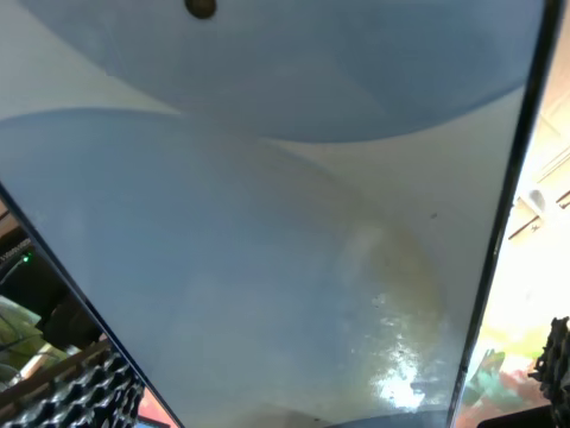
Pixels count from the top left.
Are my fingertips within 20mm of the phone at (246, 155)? no
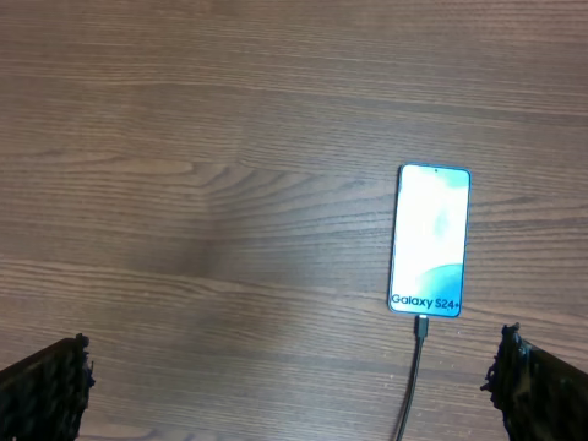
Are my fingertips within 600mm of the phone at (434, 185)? yes
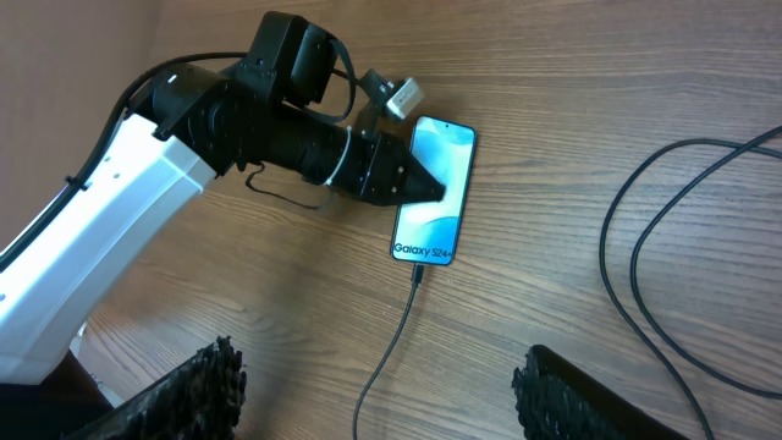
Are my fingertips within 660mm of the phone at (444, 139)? yes
